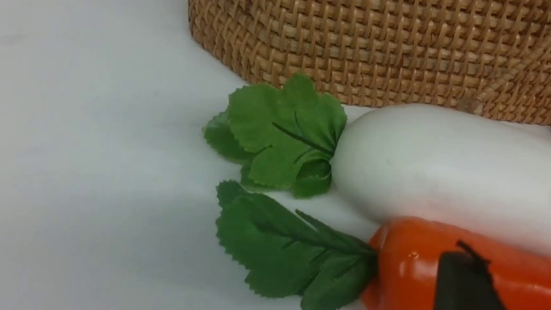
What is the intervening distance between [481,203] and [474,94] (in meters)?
0.10

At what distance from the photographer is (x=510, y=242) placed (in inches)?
9.32

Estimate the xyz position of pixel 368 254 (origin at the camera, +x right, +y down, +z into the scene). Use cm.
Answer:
(3.4, 3.7, 21.5)

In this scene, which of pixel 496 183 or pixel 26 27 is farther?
pixel 26 27

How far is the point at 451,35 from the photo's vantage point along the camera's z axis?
0.28m

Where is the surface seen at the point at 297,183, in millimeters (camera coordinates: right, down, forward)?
(9, 12, 251)

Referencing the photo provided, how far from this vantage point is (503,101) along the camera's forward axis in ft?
1.04

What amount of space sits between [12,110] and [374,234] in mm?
169

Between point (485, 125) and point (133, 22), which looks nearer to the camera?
point (485, 125)

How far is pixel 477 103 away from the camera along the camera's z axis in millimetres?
314

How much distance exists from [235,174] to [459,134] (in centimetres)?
9.9

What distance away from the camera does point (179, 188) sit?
257 millimetres

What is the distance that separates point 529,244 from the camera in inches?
9.31

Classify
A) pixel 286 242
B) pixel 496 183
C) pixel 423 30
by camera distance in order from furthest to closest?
1. pixel 423 30
2. pixel 496 183
3. pixel 286 242

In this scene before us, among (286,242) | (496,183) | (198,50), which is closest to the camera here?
(286,242)

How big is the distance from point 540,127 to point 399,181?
0.495ft

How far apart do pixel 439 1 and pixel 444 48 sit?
30 millimetres

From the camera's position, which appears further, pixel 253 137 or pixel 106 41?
pixel 106 41

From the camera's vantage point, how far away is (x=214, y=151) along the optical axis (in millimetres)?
275

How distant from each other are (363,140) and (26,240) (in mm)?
135

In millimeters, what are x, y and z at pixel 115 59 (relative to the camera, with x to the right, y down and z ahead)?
(-82, -49, 305)

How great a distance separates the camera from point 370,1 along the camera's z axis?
265 mm

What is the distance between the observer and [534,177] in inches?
9.12
